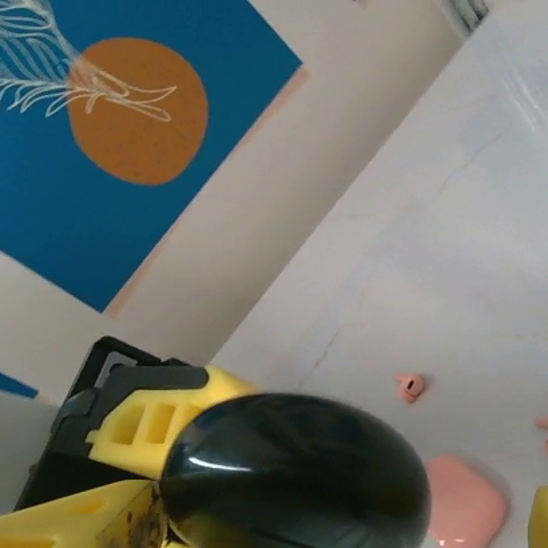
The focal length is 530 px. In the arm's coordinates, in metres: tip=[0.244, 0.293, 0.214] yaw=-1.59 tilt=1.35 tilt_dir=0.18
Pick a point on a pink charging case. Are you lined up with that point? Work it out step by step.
Pink charging case: at (464, 505)
Spot straight below the gripper: (345, 508)
Offset right in the picture: about -0.071 m, after correcting for the viewing angle (in raw pixels, the point is right of the landing spot)
Offset up in the picture: about 0.097 m
Picture right, in the arm's axes = (cos(yaw), sin(yaw)) = (cos(-1.59), sin(-1.59)) = (-0.019, -1.000)
Picture up, in the arm's axes = (-sin(yaw), cos(yaw)) = (1.000, -0.019)
Move = offset right * picture right + offset up * picture up = -0.071 * (-0.019, -1.000) + 0.097 * (1.000, -0.019) = (0.098, 0.069) m
New position = tip + move = (0.244, 0.293) + (0.098, 0.069) = (0.342, 0.362) m
Length of the move = sqrt(0.098^2 + 0.069^2) = 0.120 m
Lined up (within 0.02 m)? 0.120 >= 0.02, so no
